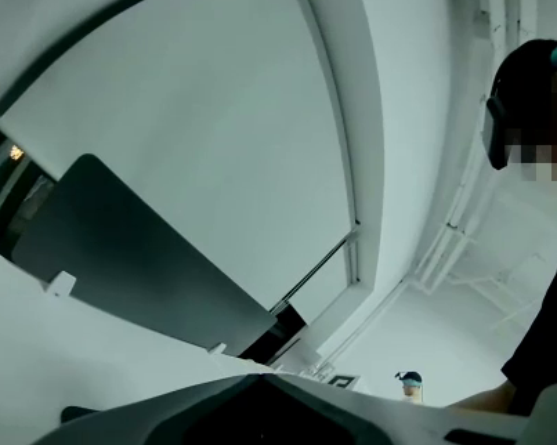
1. Is the surface at 205,369 nearer the camera than the surface at 176,382, or is it the reverse?
surface at 176,382
2. Next: the surface at 230,300 or the dark partition at 136,253, which is closer to the camera? If it isn't there, say absent.
dark partition at 136,253
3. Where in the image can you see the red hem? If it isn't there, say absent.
absent
